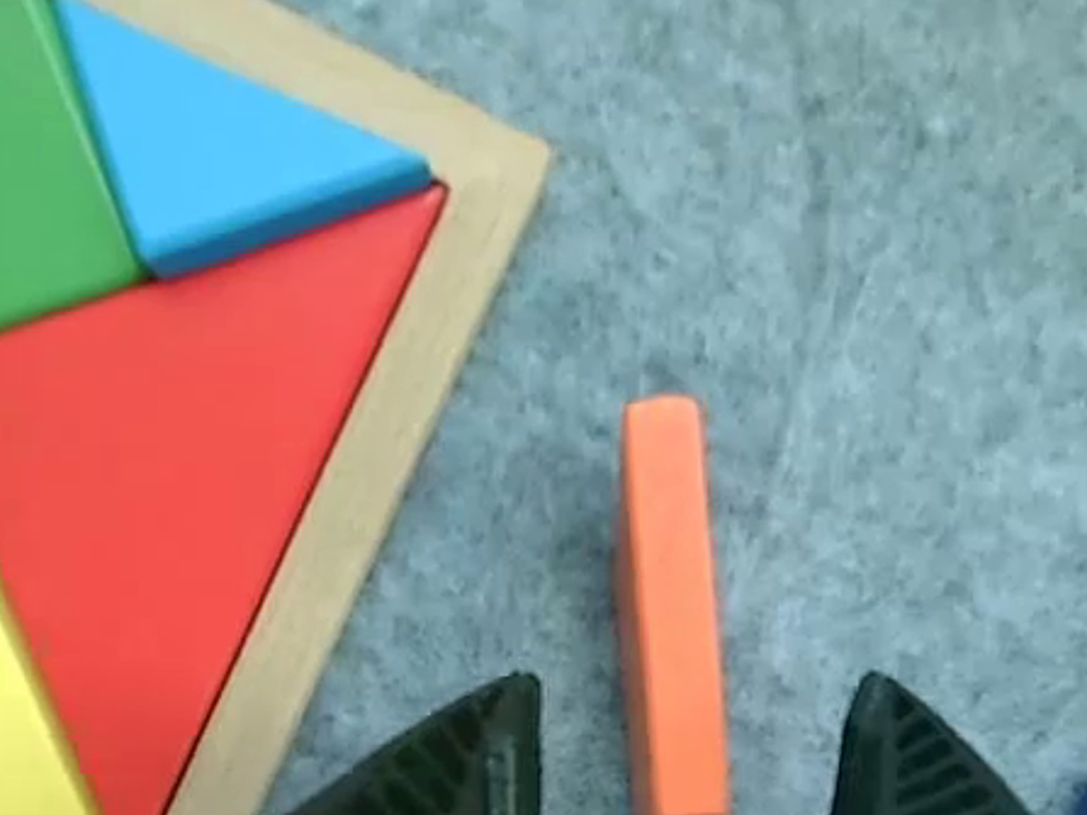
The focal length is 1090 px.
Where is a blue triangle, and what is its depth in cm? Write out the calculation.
Pixel: (227, 166)
Edge pixels: (158, 273), (247, 78)
Size in pixels = sqrt((247 - 158)^2 + (273 - 78)^2) = 214 px
Actual size ≈ 2.5 cm
Distance from the camera = focal length * actual size / size in pixels = 1090 * 2.5 / 214 = 12.7 cm
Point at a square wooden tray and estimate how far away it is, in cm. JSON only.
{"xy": [492, 166], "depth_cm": 13.3}
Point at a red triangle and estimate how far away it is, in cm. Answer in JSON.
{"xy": [134, 441], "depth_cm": 13.4}
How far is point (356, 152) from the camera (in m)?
0.131
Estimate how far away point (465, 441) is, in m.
0.146
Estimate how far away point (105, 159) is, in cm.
12.8
